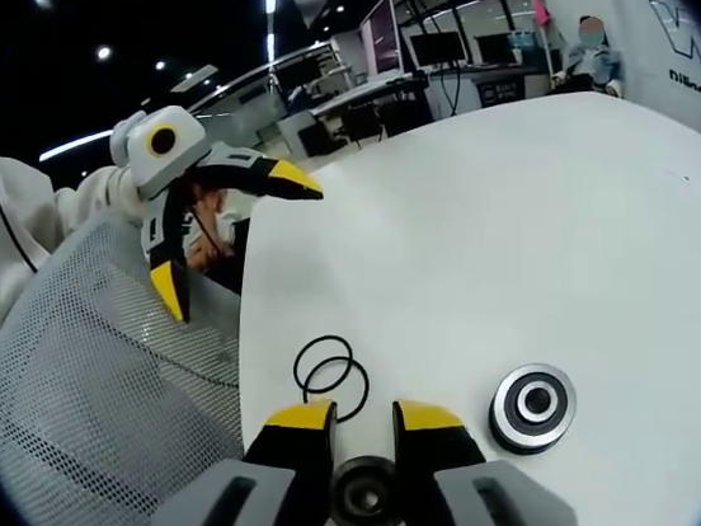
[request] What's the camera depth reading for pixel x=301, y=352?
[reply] 184 mm.
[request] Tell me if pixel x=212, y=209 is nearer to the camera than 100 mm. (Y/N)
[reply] N.
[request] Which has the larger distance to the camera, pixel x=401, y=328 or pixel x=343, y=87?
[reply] Pixel x=343, y=87.
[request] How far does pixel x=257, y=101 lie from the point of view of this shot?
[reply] 3999 mm.
